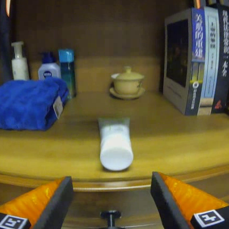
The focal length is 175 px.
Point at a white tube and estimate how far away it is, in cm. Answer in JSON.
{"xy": [115, 144], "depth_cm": 19.7}
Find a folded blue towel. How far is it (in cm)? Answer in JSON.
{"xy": [20, 105], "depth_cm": 29.8}
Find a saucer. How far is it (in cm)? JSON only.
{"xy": [128, 96], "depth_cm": 45.8}
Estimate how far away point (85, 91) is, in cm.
55.3
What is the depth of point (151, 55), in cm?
50.7
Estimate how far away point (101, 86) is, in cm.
54.9
